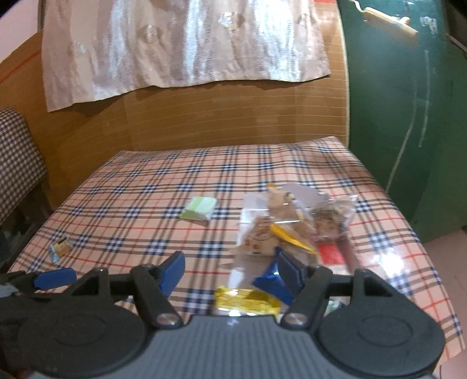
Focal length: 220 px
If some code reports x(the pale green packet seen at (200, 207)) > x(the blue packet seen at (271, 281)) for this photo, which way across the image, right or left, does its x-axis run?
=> left
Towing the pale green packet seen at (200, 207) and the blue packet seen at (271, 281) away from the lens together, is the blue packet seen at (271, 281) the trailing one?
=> yes
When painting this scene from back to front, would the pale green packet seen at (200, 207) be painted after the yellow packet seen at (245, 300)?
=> no
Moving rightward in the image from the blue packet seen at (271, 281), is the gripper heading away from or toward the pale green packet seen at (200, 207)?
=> away from
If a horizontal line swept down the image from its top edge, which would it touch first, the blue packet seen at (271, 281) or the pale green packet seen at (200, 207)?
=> the pale green packet
